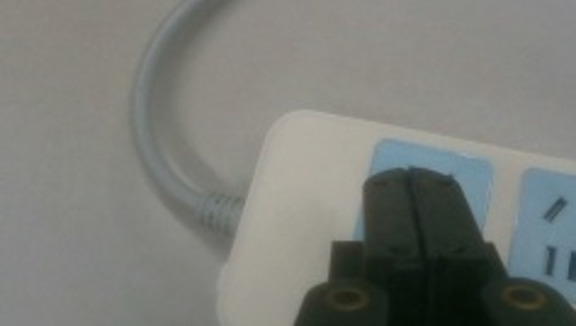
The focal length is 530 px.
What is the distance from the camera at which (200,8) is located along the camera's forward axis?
0.670ft

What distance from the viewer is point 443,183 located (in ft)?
0.365

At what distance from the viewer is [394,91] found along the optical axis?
18.5 cm

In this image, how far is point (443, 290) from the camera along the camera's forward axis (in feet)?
0.255

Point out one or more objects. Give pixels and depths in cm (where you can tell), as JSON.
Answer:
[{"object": "blue panel", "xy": [465, 176]}, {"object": "white power strip", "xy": [574, 186], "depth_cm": 13.5}]

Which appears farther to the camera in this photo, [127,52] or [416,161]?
[127,52]

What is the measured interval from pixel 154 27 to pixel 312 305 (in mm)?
164

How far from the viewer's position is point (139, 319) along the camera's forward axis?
0.179 metres

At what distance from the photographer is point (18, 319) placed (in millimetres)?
187

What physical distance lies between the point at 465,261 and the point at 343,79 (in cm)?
12.1

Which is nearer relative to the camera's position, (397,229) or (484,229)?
(397,229)

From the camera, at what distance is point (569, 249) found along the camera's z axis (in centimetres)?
13.0

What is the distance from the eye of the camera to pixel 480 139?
174mm

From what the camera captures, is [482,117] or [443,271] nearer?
[443,271]

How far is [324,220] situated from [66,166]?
0.103m

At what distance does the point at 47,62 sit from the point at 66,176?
0.047 metres

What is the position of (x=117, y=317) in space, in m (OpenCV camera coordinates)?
(-0.055, 0.051, 0.180)

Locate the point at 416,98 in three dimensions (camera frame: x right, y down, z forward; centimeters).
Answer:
(4.6, -2.3, 18.2)
